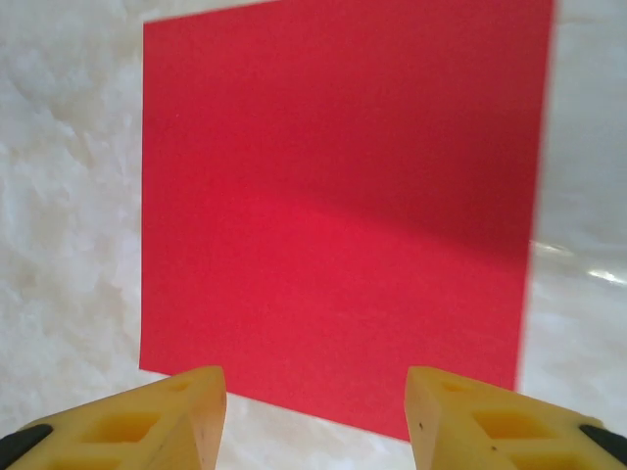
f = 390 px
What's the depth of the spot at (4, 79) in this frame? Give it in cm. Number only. 23.7
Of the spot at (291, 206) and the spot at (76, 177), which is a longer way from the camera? spot at (76, 177)
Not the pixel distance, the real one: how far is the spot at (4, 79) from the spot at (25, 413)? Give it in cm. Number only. 21.4
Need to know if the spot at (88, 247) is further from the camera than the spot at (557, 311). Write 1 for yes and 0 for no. 1
